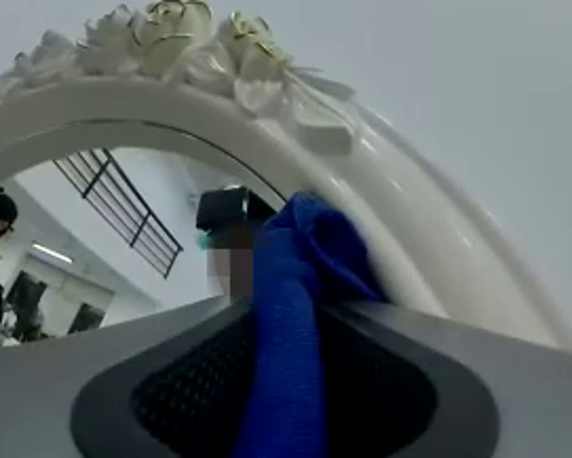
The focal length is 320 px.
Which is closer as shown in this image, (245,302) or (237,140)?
(245,302)

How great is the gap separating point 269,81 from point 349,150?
54mm

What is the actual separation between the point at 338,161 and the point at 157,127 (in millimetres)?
129

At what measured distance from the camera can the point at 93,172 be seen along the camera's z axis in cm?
425.1

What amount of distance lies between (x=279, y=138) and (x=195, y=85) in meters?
0.064

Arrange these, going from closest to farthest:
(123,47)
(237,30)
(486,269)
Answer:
1. (486,269)
2. (237,30)
3. (123,47)

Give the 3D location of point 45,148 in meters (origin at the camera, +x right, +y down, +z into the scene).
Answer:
(-0.189, -0.052, 0.211)

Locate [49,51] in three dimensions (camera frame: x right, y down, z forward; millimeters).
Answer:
(-177, -118, 177)

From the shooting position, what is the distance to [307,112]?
126mm

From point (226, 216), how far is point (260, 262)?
0.420 meters

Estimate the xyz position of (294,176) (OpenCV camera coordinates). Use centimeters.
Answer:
(0.3, -2.1, 12.7)

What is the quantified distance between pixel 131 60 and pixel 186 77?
4.8 cm

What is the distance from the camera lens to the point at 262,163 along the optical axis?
14.2 cm

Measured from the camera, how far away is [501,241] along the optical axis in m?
0.093

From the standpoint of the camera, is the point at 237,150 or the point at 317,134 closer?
the point at 317,134

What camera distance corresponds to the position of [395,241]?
0.101 meters

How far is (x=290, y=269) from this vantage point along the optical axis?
4.31 inches

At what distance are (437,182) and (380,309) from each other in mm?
47

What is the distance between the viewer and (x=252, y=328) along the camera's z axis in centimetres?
10.4

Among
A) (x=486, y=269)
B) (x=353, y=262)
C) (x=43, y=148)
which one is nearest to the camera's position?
(x=486, y=269)

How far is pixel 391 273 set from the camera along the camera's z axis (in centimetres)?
9.9

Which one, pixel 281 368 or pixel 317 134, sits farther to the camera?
pixel 317 134

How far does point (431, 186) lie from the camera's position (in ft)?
0.346
